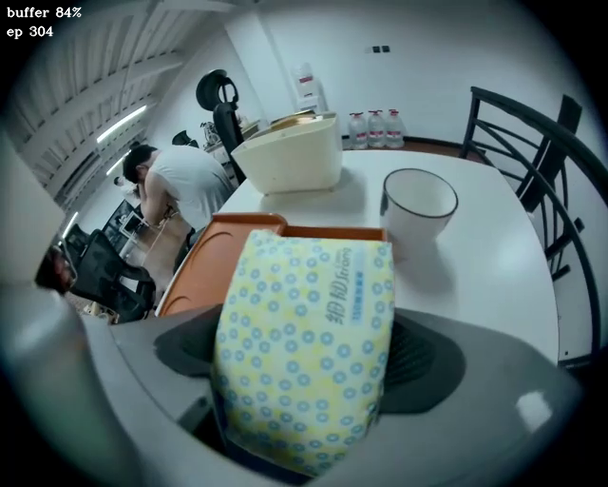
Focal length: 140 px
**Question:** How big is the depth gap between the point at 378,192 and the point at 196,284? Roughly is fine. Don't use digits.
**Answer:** Ten centimetres

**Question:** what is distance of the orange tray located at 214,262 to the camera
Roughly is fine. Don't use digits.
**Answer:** Seventeen centimetres

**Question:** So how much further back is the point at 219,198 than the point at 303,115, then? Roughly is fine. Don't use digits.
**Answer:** Forty-three centimetres

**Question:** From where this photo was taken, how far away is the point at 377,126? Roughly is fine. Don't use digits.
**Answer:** One hundred fifty-nine centimetres

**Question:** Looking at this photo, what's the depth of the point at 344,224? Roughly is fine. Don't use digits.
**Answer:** Twenty-four centimetres

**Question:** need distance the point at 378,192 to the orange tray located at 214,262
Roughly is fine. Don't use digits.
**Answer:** Thirty centimetres

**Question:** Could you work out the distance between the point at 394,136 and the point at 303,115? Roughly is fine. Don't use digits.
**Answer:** Two hundred nineteen centimetres

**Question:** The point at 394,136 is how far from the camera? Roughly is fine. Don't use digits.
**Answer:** One hundred fifty-six centimetres

